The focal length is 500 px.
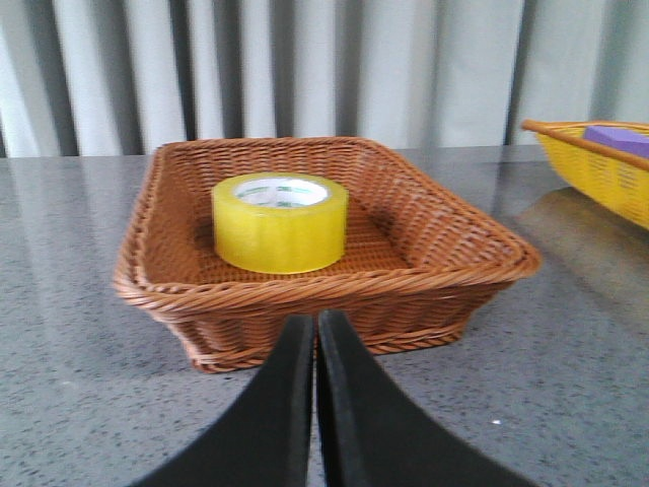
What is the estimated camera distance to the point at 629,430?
257 mm

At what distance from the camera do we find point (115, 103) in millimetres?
715

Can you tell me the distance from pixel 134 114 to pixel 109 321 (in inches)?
19.34

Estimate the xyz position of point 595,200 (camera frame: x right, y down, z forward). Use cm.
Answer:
(31.4, -2.4, 58.1)

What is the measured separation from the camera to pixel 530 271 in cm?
27.8

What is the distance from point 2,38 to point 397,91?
538mm

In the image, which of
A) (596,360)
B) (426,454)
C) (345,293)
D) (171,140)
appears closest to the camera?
(426,454)

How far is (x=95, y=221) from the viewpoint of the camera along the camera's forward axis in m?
0.497

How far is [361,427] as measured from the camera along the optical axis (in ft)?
0.225

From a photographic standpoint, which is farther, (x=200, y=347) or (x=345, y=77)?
(x=345, y=77)

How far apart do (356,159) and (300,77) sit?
24.5 centimetres

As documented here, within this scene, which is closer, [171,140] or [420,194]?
[420,194]

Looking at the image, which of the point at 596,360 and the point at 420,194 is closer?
the point at 596,360

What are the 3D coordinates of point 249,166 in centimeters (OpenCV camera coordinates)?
(-8.3, -6.0, 54.8)

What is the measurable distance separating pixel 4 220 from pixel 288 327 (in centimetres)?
49.9

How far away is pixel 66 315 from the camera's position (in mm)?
343

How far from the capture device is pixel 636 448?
0.246m

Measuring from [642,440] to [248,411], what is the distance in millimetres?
259

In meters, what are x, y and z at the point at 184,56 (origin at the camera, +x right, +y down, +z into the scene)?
(-0.203, -0.237, 0.720)

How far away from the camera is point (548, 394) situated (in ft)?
0.921

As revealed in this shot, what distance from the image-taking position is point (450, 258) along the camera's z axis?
0.358 meters

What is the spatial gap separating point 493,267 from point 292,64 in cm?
55.2

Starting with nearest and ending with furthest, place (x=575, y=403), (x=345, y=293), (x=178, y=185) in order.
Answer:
(x=345, y=293) → (x=575, y=403) → (x=178, y=185)
